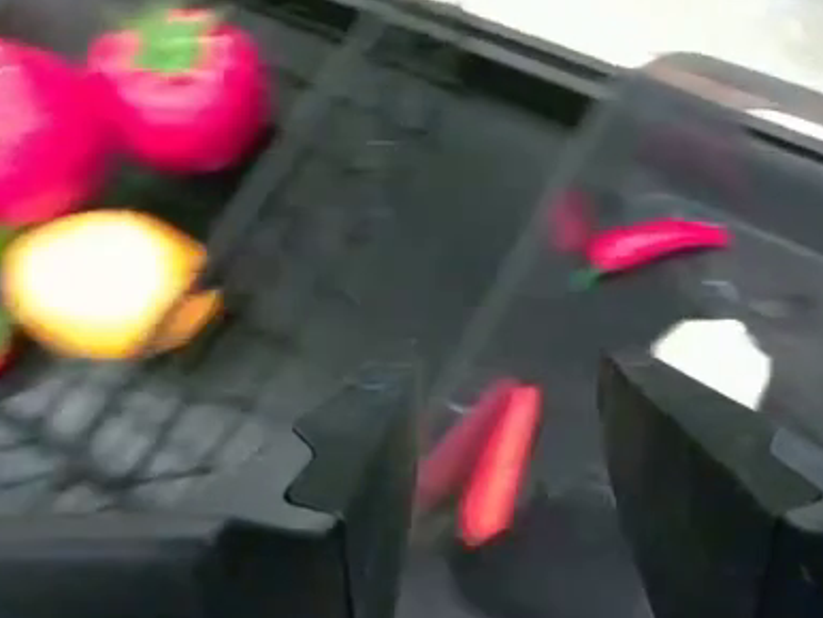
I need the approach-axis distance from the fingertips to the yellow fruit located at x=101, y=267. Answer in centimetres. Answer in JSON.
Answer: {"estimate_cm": 14.5}
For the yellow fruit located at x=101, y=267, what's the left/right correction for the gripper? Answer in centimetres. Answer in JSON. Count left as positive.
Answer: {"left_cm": 14.4}
